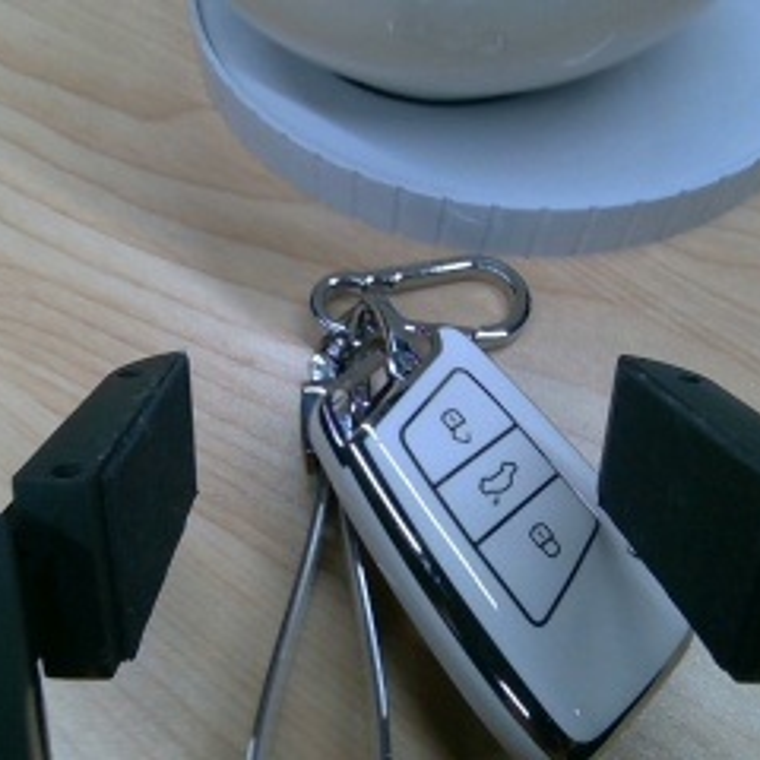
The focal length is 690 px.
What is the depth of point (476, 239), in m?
0.151
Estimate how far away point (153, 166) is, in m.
0.168
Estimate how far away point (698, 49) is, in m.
0.165
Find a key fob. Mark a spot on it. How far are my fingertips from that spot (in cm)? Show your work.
Where the fingertips would meet: at (398, 419), depth: about 11.2 cm
Key fob: at (552, 625), depth: about 9.6 cm
Ahead = object depth - fingertip depth = 9.6 - 11.2 = -1.6 cm
Right of the fingertips: about 2.0 cm
Down from the fingertips: about 2.8 cm
Total distance = sqrt(ahead^2 + right^2 + down^2) = sqrt((-1.6)^2 + 2.0^2 + 2.8^2) = 3.8 cm
